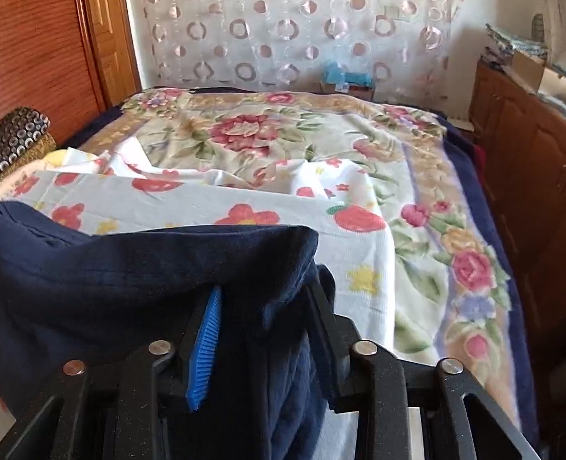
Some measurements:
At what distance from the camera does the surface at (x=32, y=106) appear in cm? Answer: 71.7
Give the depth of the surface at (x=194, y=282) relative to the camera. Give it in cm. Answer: 12.3
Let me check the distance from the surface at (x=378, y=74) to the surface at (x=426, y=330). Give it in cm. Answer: 169.7
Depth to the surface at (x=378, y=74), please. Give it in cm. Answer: 165.1
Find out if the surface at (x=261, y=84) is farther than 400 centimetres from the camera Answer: no
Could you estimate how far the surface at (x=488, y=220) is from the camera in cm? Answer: 70.8
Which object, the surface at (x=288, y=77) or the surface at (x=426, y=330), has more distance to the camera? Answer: surface at (x=288, y=77)
